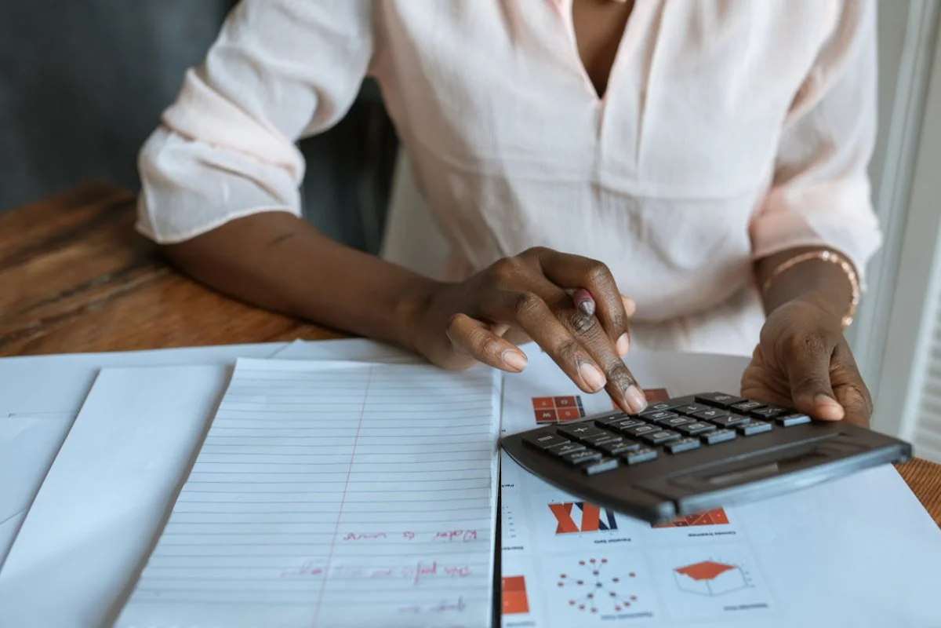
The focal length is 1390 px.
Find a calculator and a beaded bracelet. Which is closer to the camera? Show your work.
Calculator: at (695, 454), depth ≈ 67.7 cm
Beaded bracelet: at (823, 258), depth ≈ 97.7 cm
Comparison: 67.7 < 97.7
Closer to the camera: calculator
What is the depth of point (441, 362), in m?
0.831
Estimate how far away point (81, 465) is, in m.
0.739
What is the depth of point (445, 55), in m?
0.958
